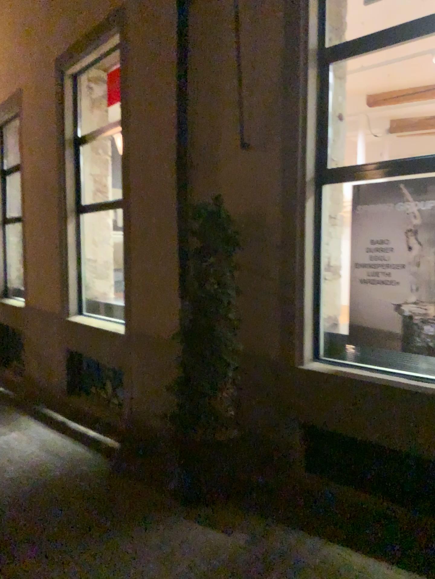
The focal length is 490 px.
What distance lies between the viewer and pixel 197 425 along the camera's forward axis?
11.1 ft

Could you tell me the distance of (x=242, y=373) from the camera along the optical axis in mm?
3717

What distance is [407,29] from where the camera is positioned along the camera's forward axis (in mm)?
3057

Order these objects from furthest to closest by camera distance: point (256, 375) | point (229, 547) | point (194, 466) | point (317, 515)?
point (256, 375) > point (194, 466) > point (317, 515) > point (229, 547)

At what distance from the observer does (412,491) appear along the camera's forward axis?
315 cm

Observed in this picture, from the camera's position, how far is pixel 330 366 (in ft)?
11.2

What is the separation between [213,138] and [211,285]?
1.30 meters

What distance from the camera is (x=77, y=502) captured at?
11.4ft

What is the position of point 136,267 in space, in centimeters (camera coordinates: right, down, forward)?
(-78, -16, 473)

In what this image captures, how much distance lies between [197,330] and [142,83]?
8.29ft

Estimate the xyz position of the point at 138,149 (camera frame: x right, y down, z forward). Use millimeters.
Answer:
(-747, -1278, 4641)

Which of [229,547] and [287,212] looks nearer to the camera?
[229,547]

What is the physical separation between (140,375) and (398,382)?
250cm

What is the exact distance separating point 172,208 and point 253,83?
128cm

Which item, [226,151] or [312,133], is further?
[226,151]

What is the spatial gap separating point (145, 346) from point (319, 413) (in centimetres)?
193

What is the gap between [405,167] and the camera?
3.12 metres

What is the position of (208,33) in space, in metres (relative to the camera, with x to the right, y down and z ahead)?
(-0.07, -2.02, 3.94)

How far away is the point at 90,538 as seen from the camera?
9.88 feet

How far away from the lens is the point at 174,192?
422cm

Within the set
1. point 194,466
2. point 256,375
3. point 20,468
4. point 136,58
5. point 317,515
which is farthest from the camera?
point 136,58

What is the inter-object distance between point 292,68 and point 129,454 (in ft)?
11.0
